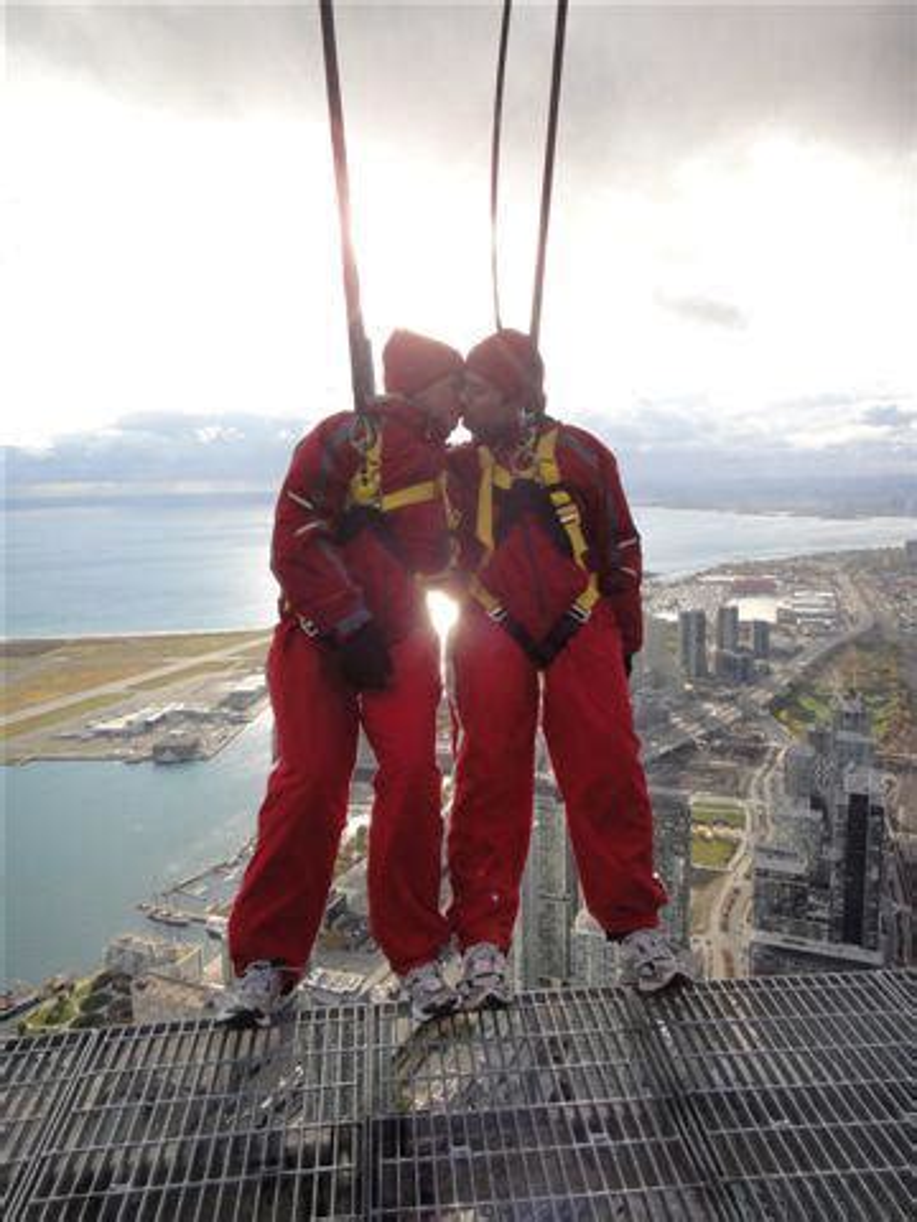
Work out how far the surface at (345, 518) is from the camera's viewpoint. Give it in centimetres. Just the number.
322.8
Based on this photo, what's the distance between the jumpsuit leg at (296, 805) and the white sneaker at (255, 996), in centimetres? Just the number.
45.1
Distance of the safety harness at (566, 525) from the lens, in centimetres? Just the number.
331.1
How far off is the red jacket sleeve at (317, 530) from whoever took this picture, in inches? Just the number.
125.0
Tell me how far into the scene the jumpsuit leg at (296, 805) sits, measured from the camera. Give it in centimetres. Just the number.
305.3
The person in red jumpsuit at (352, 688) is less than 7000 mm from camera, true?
Yes.
